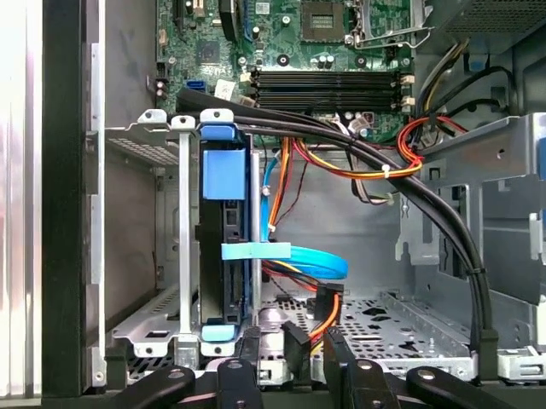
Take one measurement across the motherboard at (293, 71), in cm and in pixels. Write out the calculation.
Real span ≈ 24.3 cm
Edge pixels: (157, 71), (410, 71)
Apparent span = 410 - 157 = 253 px
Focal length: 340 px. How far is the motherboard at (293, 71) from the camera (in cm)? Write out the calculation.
Distance = focal length × real span / apparent span = 340 × 24.3 / 253 = 32.7 cm
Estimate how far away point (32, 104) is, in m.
0.334
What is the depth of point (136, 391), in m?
0.098
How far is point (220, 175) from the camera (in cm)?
17.9
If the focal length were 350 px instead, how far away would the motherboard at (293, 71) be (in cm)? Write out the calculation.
Distance = focal length × real span / apparent span = 350 × 24.3 / 253 = 33.6 cm
